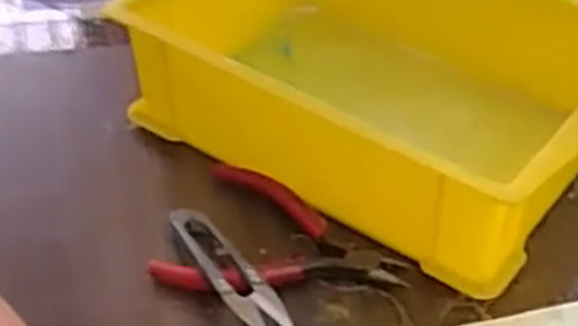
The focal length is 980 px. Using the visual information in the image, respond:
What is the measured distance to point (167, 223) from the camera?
50.4 cm

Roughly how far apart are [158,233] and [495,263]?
16.8cm

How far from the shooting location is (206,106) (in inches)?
20.28

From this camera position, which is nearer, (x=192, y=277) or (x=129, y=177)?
(x=192, y=277)

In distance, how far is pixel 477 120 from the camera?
23.42 inches

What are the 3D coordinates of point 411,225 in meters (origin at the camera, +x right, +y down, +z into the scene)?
(0.059, 0.030, 0.469)

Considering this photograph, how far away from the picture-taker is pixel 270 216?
1.643 feet

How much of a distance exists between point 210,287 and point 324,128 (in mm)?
90

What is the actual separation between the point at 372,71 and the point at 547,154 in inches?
7.98

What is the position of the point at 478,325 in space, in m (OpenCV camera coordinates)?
(0.089, 0.076, 0.453)

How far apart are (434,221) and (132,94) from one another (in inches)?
8.55

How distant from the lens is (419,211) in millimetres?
457

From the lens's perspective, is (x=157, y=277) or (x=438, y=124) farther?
(x=438, y=124)

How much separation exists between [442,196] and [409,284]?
5.3 centimetres

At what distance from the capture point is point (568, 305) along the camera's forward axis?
0.460m

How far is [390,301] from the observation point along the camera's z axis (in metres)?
0.467

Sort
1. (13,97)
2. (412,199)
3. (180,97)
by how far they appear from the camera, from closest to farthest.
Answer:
(412,199) < (180,97) < (13,97)

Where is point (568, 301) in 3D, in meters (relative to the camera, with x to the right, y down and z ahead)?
(0.135, 0.067, 0.464)

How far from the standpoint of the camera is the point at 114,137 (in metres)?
0.557

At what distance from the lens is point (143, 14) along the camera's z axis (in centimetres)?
52.8

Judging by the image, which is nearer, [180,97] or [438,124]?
[180,97]

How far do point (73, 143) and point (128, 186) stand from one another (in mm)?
47

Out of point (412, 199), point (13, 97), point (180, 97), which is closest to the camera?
point (412, 199)
